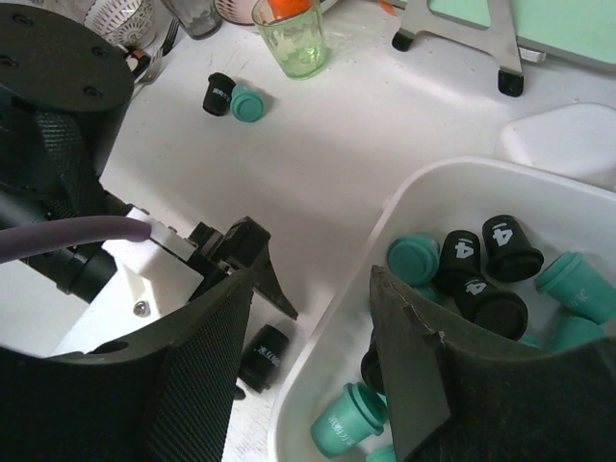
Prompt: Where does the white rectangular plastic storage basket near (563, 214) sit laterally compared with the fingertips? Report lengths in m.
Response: Right: 0.171 m.

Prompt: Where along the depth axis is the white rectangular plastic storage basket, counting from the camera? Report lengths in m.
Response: 0.245 m.

